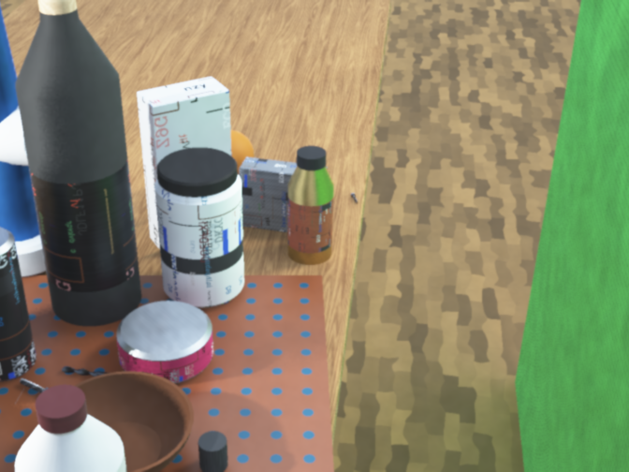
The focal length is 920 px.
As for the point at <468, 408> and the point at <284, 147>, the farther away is the point at <468, 408>.
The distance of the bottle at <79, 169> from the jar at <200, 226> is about 4.9 inches.
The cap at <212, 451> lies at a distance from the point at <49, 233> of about 10.4 inches.
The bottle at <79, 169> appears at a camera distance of 30.9 inches.
